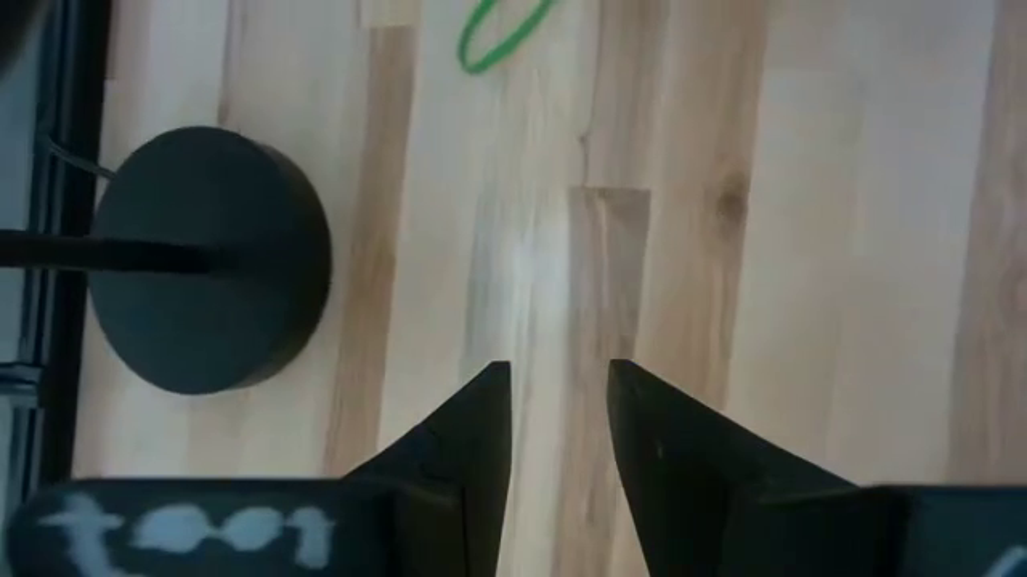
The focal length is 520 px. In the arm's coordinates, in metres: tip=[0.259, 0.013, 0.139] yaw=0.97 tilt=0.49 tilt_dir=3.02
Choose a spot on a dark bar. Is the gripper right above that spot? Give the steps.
Dark bar: pixel (29, 250)
Spot straight below the gripper: (612, 356)
Gap right in the image ≈ -0.229 m
Gap up in the image ≈ 0.046 m
Image right, in the arm's axes = (cos(yaw), sin(yaw)) = (cos(0.97), sin(0.97)) = (0.565, 0.825)
Image up, in the arm's axes = (-sin(yaw), cos(yaw)) = (-0.825, 0.565)
Move = gap right × image right + gap up × image up = -0.229 × (0.565, 0.825) + 0.046 × (-0.825, 0.565) = (-0.167, -0.163) m
Goal = tip + move = (0.259, 0.013) + (-0.167, -0.163) = (0.092, -0.150) m
Distance to move = √((-0.167)² + (-0.163)²) = 0.233 m
Lined up (within 0.02 m)? 0.233 ≥ 0.02, so no
